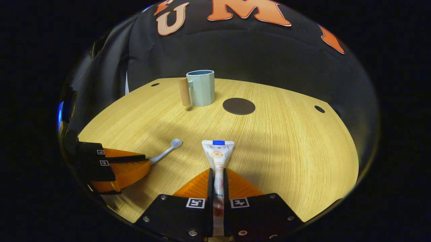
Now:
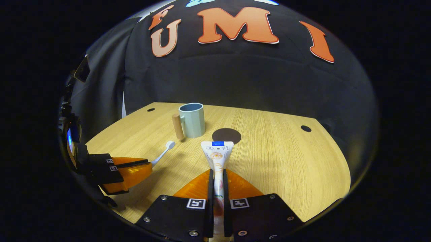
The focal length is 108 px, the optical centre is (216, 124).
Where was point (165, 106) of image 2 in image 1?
[170, 80]
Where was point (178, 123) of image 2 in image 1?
[186, 87]
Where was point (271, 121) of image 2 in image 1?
[284, 97]
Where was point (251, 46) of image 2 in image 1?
[263, 25]
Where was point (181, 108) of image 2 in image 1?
[189, 73]
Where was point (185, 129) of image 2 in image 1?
[193, 97]
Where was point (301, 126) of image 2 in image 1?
[315, 106]
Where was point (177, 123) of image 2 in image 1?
[184, 87]
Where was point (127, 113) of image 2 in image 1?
[130, 90]
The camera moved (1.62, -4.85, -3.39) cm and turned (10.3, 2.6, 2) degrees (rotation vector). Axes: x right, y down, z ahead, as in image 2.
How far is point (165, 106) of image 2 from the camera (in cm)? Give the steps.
Match in image 1: (170, 80)
Lens distortion: too large to triangulate
Estimated depth ≈ 62.9 cm
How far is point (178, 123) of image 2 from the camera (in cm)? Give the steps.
Match in image 1: (186, 87)
Lens distortion: too large to triangulate
Estimated depth ≈ 27.0 cm
